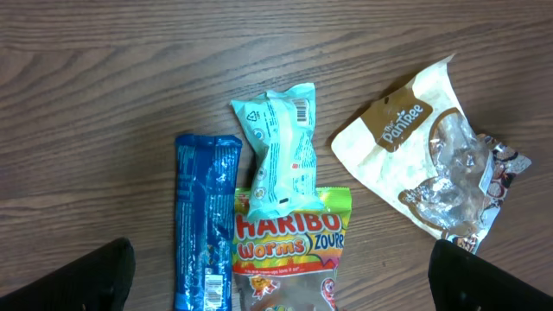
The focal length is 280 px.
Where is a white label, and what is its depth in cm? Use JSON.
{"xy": [488, 171], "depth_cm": 32.9}
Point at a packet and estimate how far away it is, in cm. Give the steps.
Location: (287, 250)
Endpoints: (233, 249), (342, 249)
Size in pixels = 342 - 233 = 109 px
Actual size ≈ 10.6 cm
Distance = focal length * actual size / size in pixels = 280 * 10.6 / 109 = 27.2 cm
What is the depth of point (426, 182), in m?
0.319
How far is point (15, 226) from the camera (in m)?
0.251
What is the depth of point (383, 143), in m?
0.305
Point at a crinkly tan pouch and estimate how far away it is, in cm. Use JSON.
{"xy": [409, 149], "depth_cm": 30.6}
